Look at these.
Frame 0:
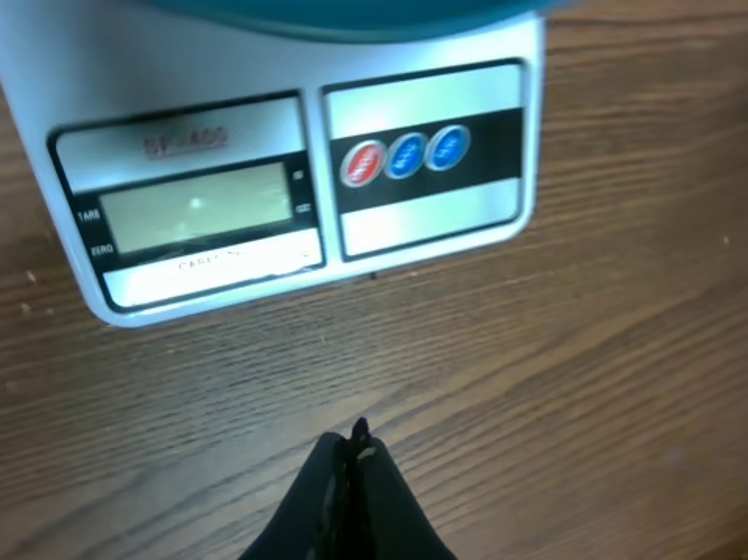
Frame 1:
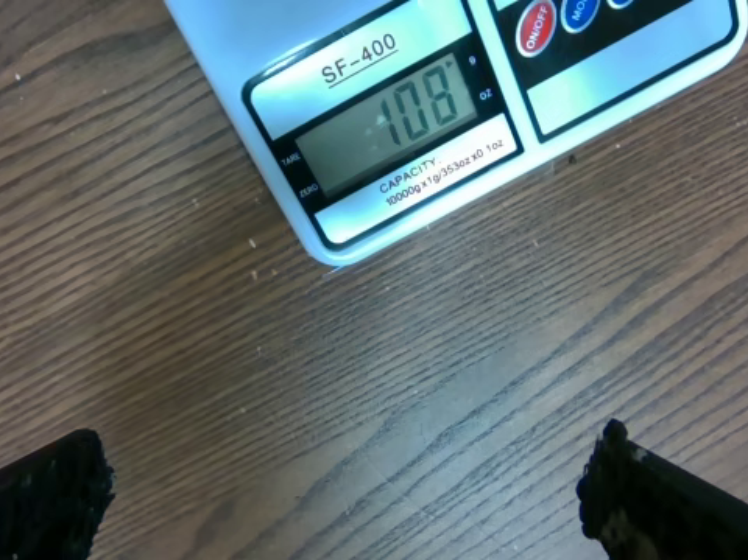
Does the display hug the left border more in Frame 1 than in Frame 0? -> no
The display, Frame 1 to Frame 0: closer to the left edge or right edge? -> left edge
